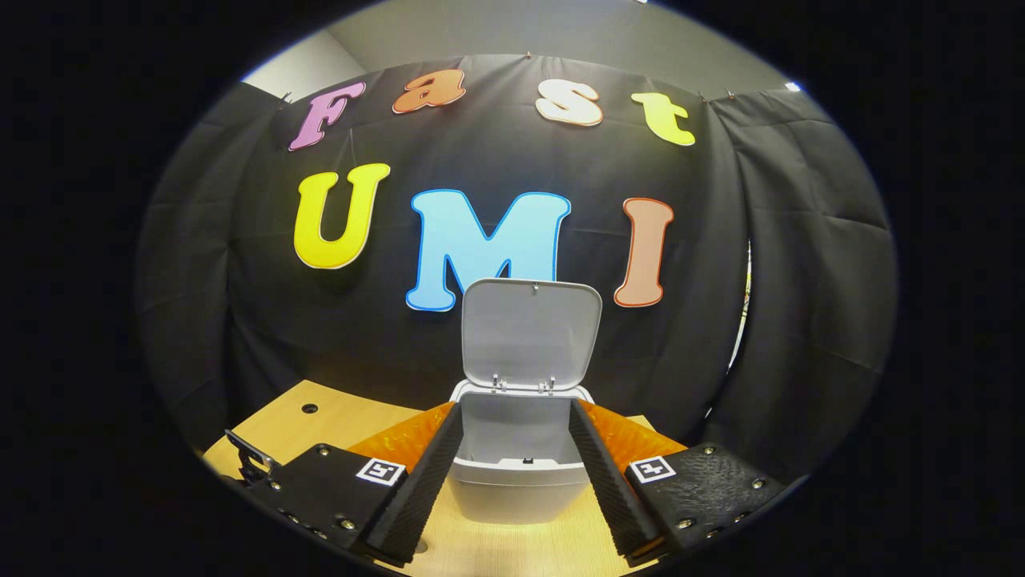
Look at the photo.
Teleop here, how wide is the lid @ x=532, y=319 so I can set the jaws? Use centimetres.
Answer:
18.4
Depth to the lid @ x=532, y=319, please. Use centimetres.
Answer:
33.5
